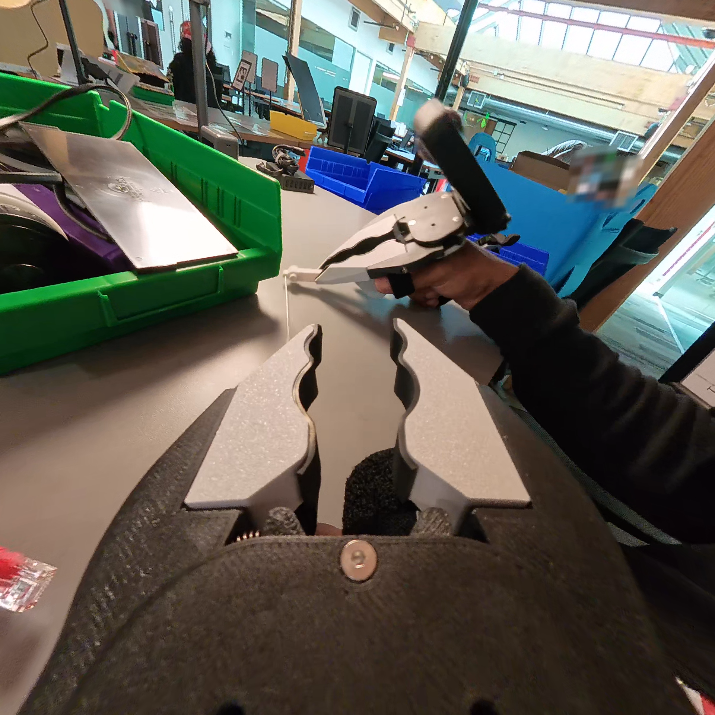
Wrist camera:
what is distance between the surface at (137, 377) and the surface at (412, 337)
I need it in centimeters. Reply in plain English.
Answer: Going straight from the surface at (137, 377) to the surface at (412, 337) covers 17.8 cm.
Depth of the surface at (616, 35) minus depth of the surface at (594, 314), in centimeters? Reply in plain English.
Answer: The depth of the surface at (616, 35) minus the depth of the surface at (594, 314) comes out to 270.6 cm.
Would you say the surface at (137, 377) sits under 30 cm away from the camera? Write 1 for yes and 0 for no.
Answer: 1
How far apart, point to point, are the surface at (390, 458) and the surface at (594, 314), in centimeters? Reply in plain English.
Answer: A straight line from the surface at (390, 458) to the surface at (594, 314) would be 160.8 cm long.
Is the surface at (412, 337) nearer to the point the photo was taken from than the surface at (295, 244)? Write 1 for yes and 0 for no.
Answer: 1
